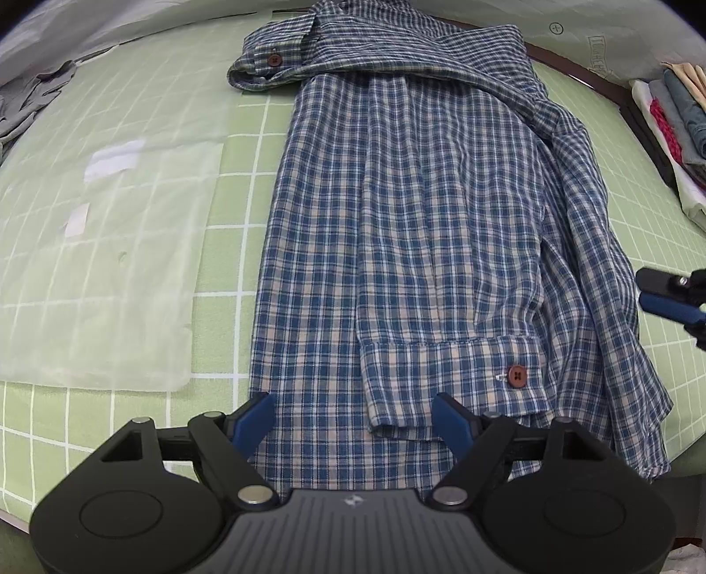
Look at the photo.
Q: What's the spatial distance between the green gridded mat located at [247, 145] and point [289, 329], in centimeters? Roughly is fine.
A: 15 cm
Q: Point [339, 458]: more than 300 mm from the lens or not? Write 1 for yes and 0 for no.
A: 0
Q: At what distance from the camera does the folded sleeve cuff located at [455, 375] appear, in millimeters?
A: 155 mm
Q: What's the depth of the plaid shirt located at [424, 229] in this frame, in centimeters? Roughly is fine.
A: 19 cm
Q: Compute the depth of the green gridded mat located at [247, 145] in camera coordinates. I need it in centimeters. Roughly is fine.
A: 21 cm
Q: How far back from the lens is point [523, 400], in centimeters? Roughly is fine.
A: 15 cm
